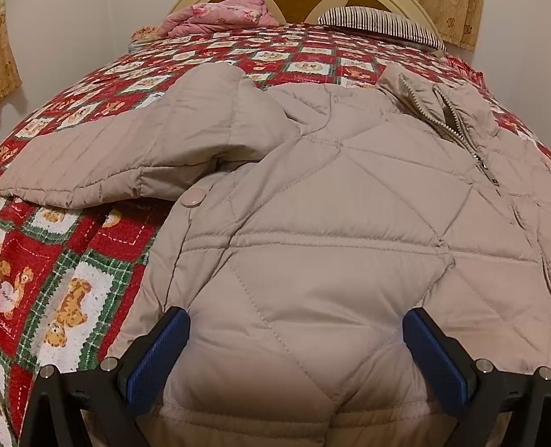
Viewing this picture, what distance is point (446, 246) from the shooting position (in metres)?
0.108

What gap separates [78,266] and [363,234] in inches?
6.59

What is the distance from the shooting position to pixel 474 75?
0.946 metres

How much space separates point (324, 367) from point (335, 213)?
70 millimetres

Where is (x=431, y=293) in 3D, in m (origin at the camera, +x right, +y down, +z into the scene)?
(0.065, 0.029, 0.092)

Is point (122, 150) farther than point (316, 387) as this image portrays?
Yes

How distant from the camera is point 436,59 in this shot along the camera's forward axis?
0.761 metres

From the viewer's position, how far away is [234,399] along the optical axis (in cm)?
6.9

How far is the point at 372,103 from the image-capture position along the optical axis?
0.809 feet

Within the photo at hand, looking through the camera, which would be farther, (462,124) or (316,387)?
(462,124)

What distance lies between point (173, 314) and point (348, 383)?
6.6 centimetres

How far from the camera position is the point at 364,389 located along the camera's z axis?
69 millimetres

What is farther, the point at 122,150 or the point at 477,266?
the point at 122,150

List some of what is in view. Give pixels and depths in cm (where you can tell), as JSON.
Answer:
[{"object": "striped pillow", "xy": [381, 22], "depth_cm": 83.8}, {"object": "beige quilted jacket", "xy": [335, 206], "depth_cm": 12.3}, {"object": "pink floral cloth", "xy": [217, 14]}]

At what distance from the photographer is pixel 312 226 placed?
0.115 metres

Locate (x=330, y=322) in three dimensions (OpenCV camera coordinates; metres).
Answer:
(0.019, 0.035, 0.085)

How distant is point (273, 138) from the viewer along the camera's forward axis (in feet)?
0.498

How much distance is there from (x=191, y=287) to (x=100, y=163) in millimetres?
150
